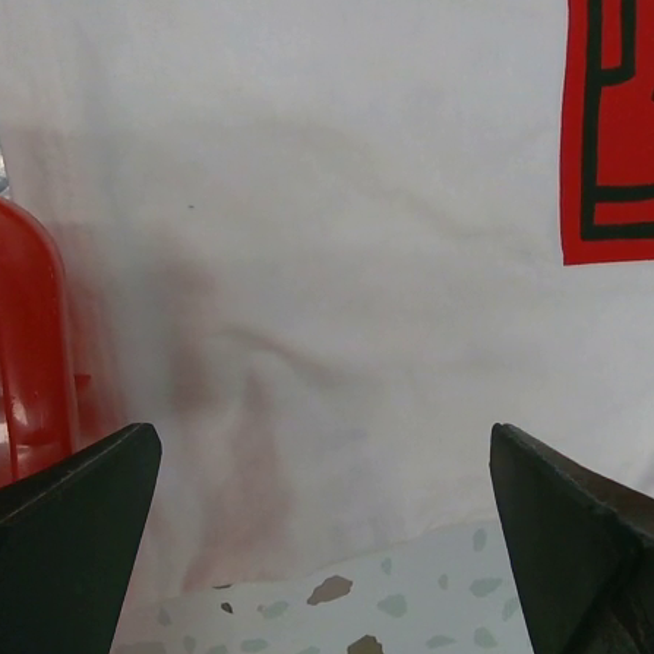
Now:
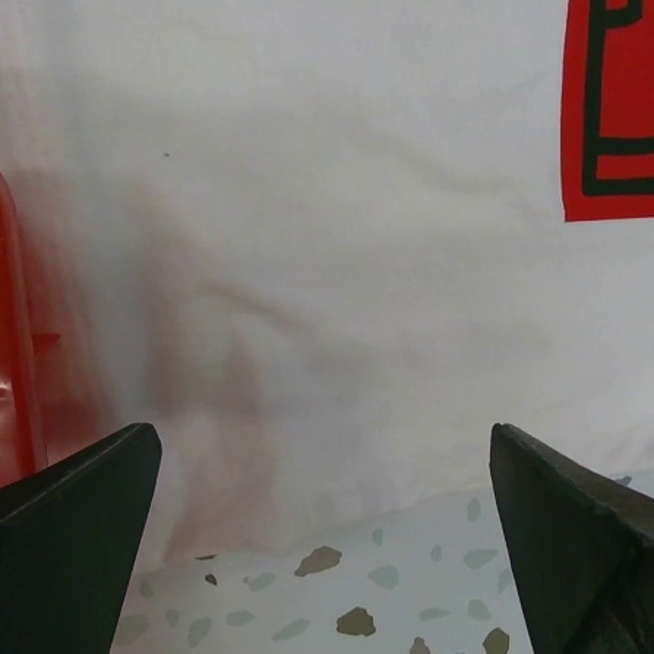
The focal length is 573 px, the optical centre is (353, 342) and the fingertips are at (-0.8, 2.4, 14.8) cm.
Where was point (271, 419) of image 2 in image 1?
[285, 453]
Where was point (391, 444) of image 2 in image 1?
[399, 477]
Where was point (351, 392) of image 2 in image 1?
[362, 428]
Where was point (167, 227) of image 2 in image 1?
[191, 273]
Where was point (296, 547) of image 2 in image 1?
[309, 576]
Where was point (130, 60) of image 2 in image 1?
[160, 121]
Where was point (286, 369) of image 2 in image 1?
[299, 405]
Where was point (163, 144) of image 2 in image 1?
[188, 196]
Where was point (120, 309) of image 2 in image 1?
[147, 350]
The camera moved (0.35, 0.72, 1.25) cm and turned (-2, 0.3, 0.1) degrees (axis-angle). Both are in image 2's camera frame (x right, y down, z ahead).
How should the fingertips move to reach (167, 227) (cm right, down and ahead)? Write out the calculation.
Match in image 1: (191, 273)
Lens distortion: small
Without the rotation = (191, 273) rotated by (2, -0.3, -0.1) degrees = (187, 253)
Disparity in y = 253 - 227 = 26 px
Pixels from centre = 253 - 342 = -89 px
Depth = (focal length * move down - pixels from centre * move ahead) / disparity = (573 * 0.72 - (-89) * 1.25) / 26 = (412.56 - (-111.25)) / 26 = 523.81 / 26 = 20.1 cm
Right of the camera = (x - centre x) * depth / focal length = (167 - 353) * 20.1 / 573 = -6.5 cm
Down from the camera = (y - centre y) * depth / focal length = (227 - 342) * 20.1 / 573 = -4.0 cm
From the fingertips = (right, down, depth) - fingertips = (-6.5, -4.0, 20.1) - (-0.8, 2.4, 14.8) = (-5.7, -6.4, 5.3) cm
Would the fingertips close on that exact spot? no
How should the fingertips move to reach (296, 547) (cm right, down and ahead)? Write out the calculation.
Match in image 1: (309, 576)
Lens distortion: small, but the parallax is too slight for a reliable depth
Depth by eye ≈ 23.9 cm
Right of the camera = (x - centre x) * depth / focal length = (296 - 353) * 23.9 / 573 = -2.4 cm
Down from the camera = (y - centre y) * depth / focal length = (547 - 342) * 23.9 / 573 = 8.6 cm
From the fingertips = (right, down, depth) - fingertips = (-2.4, 8.6, 23.9) - (-0.8, 2.4, 14.8) = (-1.6, 6.2, 9.1) cm
Would the fingertips close on that exact spot? no
